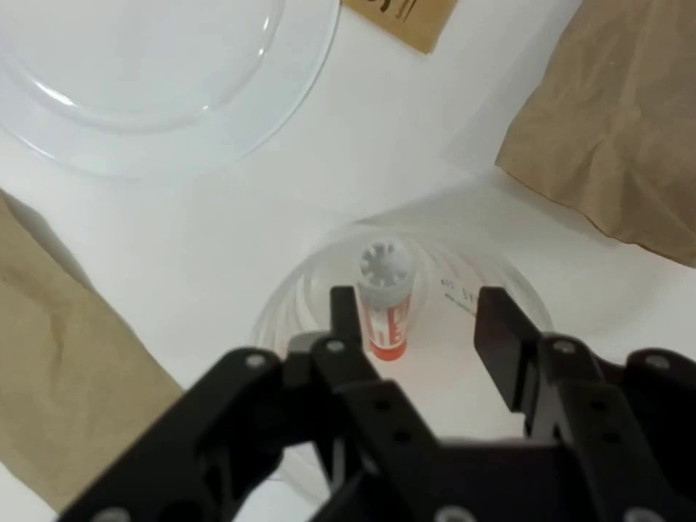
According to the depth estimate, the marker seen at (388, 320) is 9 in from the camera.
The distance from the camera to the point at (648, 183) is 10 in.
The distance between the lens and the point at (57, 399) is 10 in.
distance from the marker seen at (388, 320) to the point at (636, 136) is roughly 6 in
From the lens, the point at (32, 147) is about 9 in away.
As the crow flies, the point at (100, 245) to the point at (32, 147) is 2 in.
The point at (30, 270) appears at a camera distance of 10 in.
